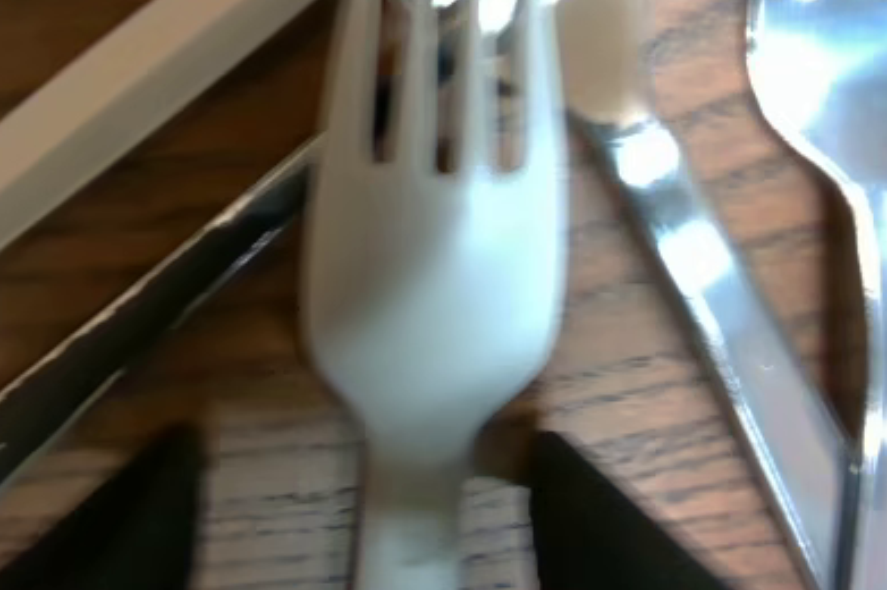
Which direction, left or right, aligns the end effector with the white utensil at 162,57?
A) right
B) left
B) left
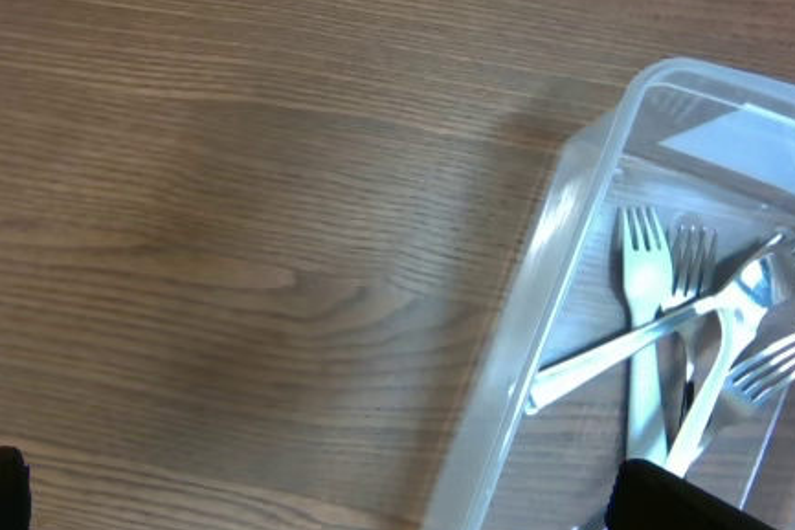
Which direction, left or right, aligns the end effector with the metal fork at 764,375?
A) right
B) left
A) right
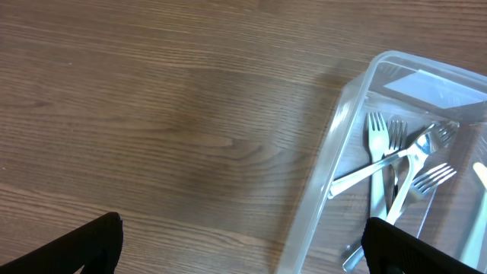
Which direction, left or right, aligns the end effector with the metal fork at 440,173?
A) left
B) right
B) right
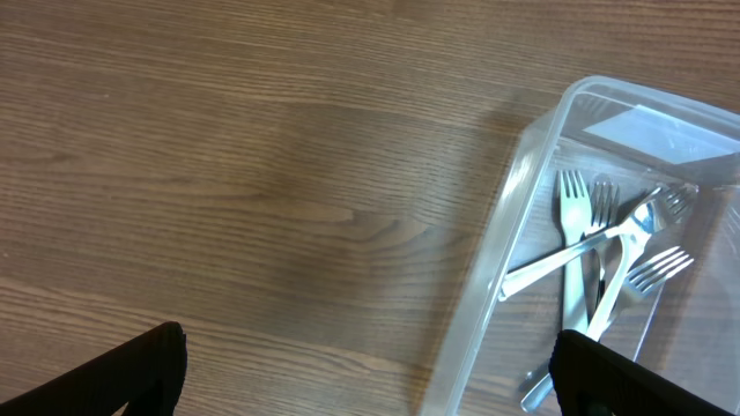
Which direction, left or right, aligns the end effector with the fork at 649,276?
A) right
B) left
A) right
